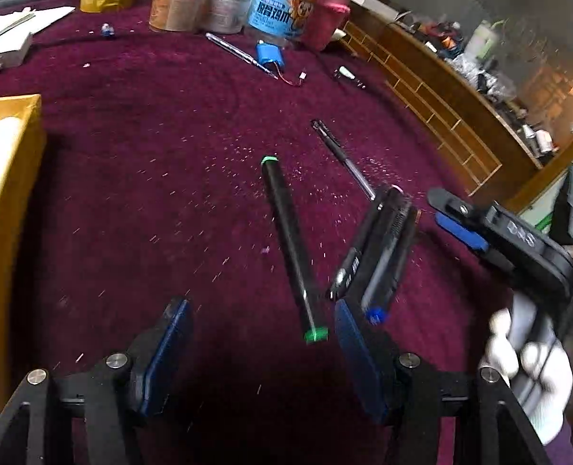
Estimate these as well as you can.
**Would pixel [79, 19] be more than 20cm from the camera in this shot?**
yes

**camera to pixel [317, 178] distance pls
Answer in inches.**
10.4in

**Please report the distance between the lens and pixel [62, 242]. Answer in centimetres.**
13.9cm

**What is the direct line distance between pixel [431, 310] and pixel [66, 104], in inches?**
15.0in

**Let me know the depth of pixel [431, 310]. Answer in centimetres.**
23.1cm

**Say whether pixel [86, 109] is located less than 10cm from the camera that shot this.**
no

